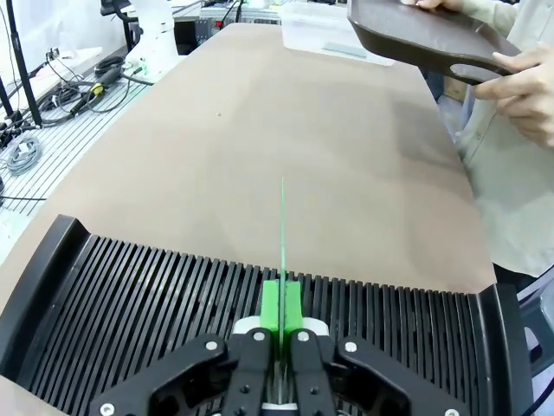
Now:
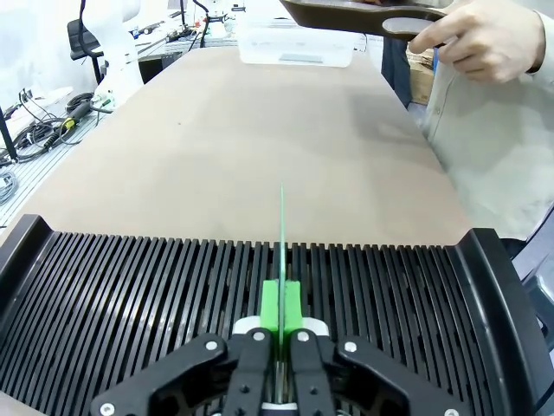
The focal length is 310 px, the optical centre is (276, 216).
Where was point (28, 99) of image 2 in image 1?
[55, 57]
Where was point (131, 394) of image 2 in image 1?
on the gripper
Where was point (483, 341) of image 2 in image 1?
[482, 387]
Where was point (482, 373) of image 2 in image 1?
out of view
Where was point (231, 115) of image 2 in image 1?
[272, 112]
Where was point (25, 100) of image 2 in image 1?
[51, 59]
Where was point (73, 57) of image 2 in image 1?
[102, 13]
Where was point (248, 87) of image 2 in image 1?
[289, 78]
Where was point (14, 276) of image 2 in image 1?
[50, 281]
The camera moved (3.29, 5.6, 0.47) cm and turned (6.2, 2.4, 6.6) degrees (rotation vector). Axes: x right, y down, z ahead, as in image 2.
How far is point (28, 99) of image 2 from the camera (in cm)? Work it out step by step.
In image 1: (55, 57)
Lens distortion: too large to triangulate
Depth by eye ≈ 94.7 cm
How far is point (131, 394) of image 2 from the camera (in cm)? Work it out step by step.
In image 1: it moves with the camera, so can't triangulate
Depth by eye ≈ 7.4 cm
